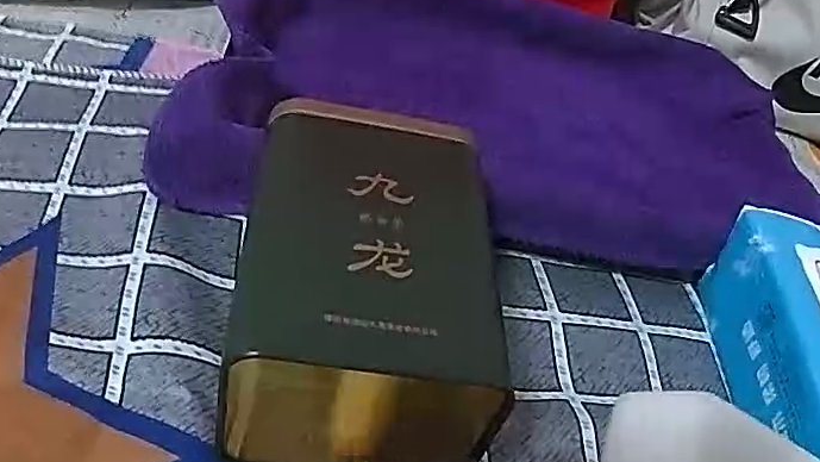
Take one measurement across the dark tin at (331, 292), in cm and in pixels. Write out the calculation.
Real size ≈ 7.7 cm
Edge pixels: (234, 284), (501, 306)
Apparent size = sqrt((501 - 234)^2 + (306 - 284)^2) = 268 px
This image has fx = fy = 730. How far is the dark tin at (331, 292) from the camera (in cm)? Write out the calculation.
Distance = focal length * real size / apparent size = 730 * 7.7 / 268 = 21.0 cm
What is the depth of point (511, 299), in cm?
30.6
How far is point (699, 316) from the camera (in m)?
0.335
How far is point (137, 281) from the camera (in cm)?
25.6
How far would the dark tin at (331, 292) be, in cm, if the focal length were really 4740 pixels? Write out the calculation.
Distance = focal length * real size / apparent size = 4740 * 7.7 / 268 = 136.2 cm
